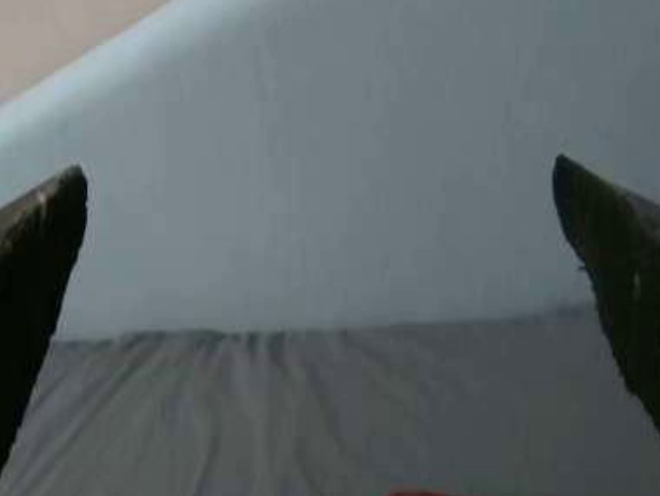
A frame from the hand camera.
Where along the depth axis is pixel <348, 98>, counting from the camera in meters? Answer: 0.623 m.
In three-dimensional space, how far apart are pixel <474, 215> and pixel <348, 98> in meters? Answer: 0.165 m.
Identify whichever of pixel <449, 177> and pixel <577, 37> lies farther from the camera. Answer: Pixel <449, 177>.
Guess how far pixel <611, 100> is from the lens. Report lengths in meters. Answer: 0.516 m.
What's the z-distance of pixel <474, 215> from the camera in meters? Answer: 0.626 m.
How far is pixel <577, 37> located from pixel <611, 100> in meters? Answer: 0.053 m.
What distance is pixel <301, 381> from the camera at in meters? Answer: 0.712 m.
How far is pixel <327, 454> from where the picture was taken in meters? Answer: 0.604 m.
